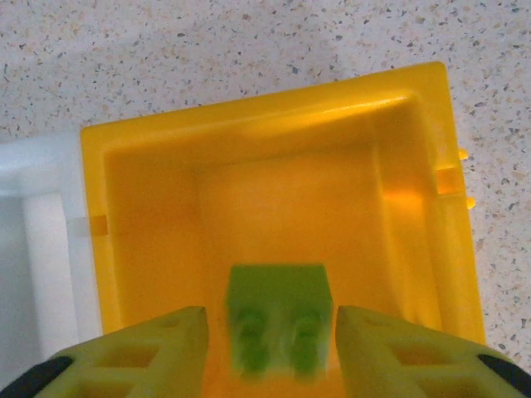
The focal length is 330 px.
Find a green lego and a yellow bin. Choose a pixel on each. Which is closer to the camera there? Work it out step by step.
Green lego: pixel (279, 304), depth ≈ 9.9 cm
Yellow bin: pixel (338, 174), depth ≈ 17.0 cm
Depths: 9.9 < 17.0
Closer: green lego
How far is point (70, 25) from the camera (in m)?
0.202
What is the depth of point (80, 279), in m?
0.114
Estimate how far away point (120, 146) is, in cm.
10.8
